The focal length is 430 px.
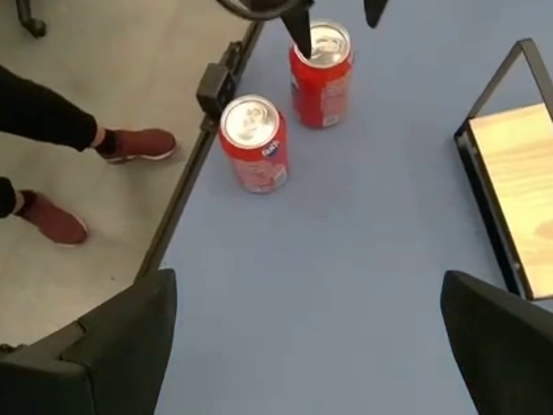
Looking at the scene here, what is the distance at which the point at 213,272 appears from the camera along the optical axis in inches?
18.93

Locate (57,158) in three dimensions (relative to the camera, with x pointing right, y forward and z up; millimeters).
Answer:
(-753, 1452, 169)

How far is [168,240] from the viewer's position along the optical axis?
1.634 ft

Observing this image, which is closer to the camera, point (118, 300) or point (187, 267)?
point (118, 300)

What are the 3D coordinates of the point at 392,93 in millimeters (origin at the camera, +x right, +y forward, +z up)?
(143, 527, 140)

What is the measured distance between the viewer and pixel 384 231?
1.577ft

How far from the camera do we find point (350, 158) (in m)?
0.508

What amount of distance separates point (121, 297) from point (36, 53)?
1881 mm

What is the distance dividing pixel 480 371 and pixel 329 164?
429mm

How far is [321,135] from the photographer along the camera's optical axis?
51.9cm

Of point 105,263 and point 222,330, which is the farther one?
point 105,263

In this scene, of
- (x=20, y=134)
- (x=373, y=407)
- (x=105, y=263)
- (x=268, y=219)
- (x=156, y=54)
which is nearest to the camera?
(x=373, y=407)

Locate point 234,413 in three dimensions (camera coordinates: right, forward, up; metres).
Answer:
(-0.044, 0.437, -0.215)

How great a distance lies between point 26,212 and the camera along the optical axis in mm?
1228

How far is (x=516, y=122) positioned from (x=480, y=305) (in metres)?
0.444

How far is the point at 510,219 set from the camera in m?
0.432

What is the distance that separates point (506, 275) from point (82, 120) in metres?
1.075

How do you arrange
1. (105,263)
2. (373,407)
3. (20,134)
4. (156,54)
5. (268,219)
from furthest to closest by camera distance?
1. (156,54)
2. (105,263)
3. (20,134)
4. (268,219)
5. (373,407)

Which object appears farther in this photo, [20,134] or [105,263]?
[105,263]

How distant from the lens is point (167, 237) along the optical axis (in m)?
0.500

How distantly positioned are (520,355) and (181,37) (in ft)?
5.587

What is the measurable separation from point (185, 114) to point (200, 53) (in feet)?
0.837

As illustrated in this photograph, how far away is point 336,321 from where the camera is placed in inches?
17.98
